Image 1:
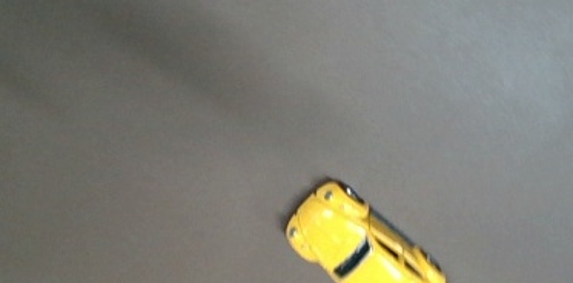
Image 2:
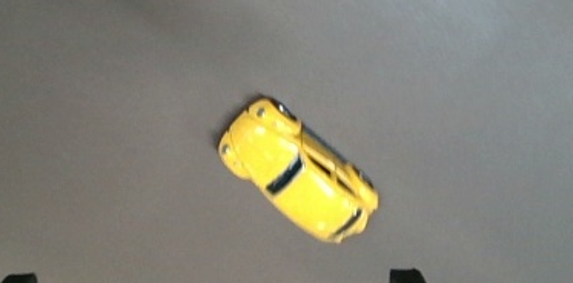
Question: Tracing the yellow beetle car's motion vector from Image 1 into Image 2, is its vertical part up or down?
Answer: up

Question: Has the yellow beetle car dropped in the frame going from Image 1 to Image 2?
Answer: no

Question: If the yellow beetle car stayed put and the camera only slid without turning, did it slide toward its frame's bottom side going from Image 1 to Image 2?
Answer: yes

